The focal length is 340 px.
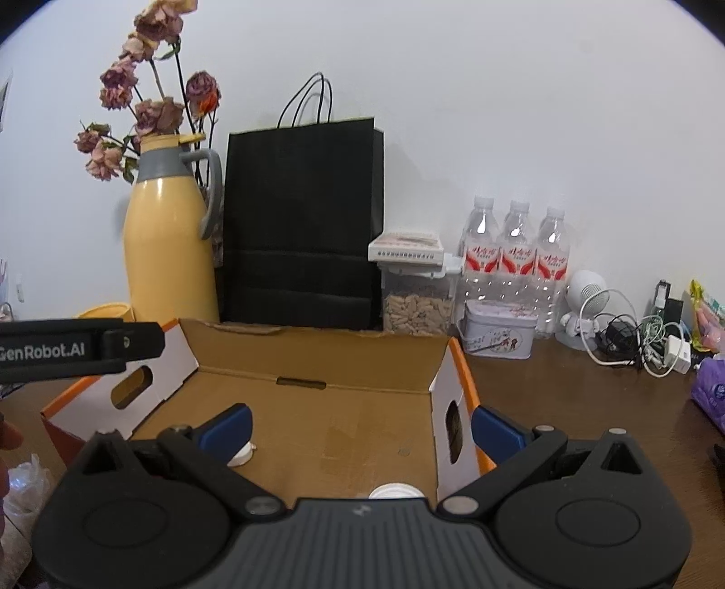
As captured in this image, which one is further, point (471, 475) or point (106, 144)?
point (106, 144)

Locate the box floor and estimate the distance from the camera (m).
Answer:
(340, 426), 0.312 m

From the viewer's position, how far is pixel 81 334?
0.296ft

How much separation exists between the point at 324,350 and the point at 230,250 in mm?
282

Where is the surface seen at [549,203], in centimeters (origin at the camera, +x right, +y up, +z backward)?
(32.0, 21.2, -48.8)

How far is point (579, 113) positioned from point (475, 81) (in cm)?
19.7

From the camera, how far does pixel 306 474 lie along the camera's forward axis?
0.252 meters

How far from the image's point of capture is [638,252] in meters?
0.470

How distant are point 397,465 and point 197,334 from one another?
0.276 m

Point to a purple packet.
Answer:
(712,394)

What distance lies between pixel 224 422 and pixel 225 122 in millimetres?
660

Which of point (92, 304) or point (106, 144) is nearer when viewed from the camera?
point (106, 144)

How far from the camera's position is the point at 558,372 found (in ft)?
1.369

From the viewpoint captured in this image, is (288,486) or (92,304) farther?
(92,304)

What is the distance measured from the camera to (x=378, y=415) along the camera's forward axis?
0.329 meters

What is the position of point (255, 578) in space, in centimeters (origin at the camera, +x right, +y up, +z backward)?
(-1.5, -3.6, -3.7)

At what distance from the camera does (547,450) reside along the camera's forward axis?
7.4 cm

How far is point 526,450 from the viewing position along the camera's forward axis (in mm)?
75

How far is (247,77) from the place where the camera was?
49.9 cm

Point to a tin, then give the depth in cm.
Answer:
(499,335), 45.0 cm
